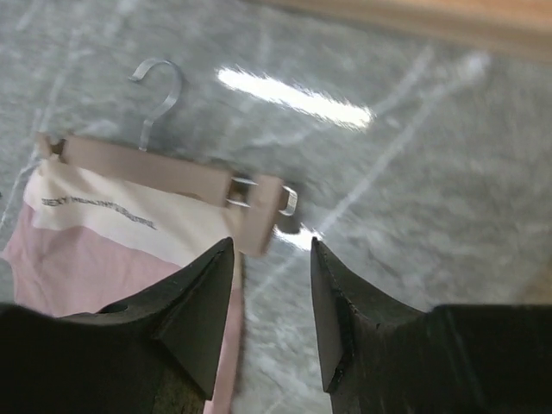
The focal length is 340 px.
1. Give me the range from the camera to pixel (493, 46). Use cm. Reply in plain English.
From where the picture was taken, pixel (493, 46) is about 18.6 centimeters away.
2. Camera-to-pixel (524, 210) range (cm)? Reply in plain English.
The distance from the camera to pixel (524, 210) is 20.1 centimeters.
3. Depth estimate for pixel (76, 272), please. Use cm. Reply in plain English.
From the lens, pixel (76, 272) is about 36.1 centimeters away.
4. Depth estimate for pixel (505, 133), please. Use cm. Reply in plain English.
Pixel (505, 133) lies at roughly 20.0 centimeters from the camera.
5. Estimate the distance that separates pixel (76, 272) and pixel (524, 210). Use cm. Reply in plain English.
As the crow flies, pixel (76, 272) to pixel (524, 210) is 40.6 centimeters.
6. What's the 3D distance pixel (505, 133) to pixel (284, 224) (cm)? Reply in plain English.
A straight line from pixel (505, 133) to pixel (284, 224) would be 15.7 centimeters long.
